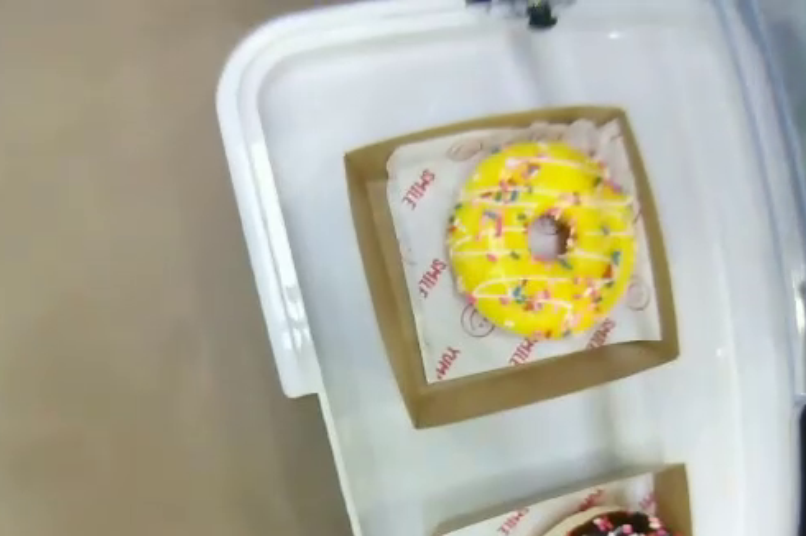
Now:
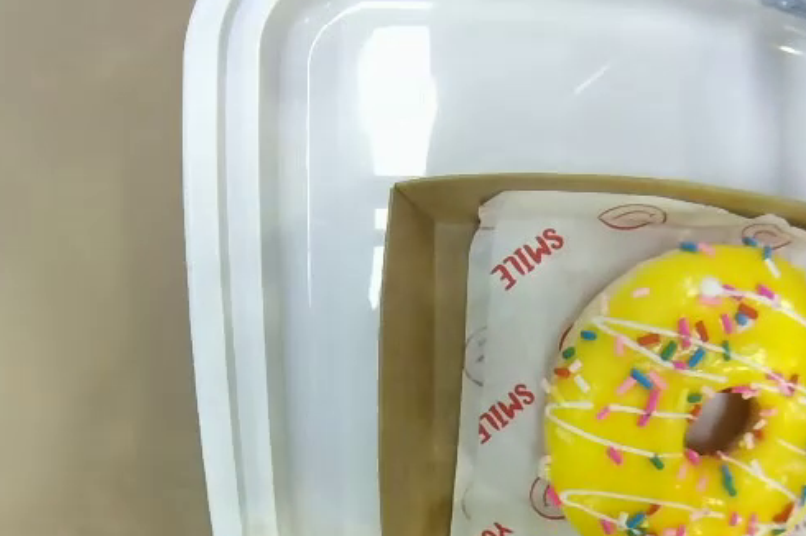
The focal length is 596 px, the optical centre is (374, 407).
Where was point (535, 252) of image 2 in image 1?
[421, 185]
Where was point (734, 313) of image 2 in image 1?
[526, 169]
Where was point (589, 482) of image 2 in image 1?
[483, 277]
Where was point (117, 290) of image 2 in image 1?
[185, 268]
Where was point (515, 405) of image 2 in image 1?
[436, 271]
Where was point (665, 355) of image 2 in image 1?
[497, 199]
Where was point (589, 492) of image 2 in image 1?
[485, 283]
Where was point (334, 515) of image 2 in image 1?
[350, 368]
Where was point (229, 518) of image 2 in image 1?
[290, 368]
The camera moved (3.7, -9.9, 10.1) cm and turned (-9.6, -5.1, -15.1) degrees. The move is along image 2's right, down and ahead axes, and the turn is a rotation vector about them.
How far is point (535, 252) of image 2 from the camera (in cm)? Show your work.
Match in image 1: (421, 185)
Lens distortion: too large to triangulate
Depth by eye ≈ 14.8 cm
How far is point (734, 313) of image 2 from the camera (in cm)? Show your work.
Match in image 1: (526, 169)
Lens distortion: too large to triangulate
Depth by eye ≈ 11.6 cm
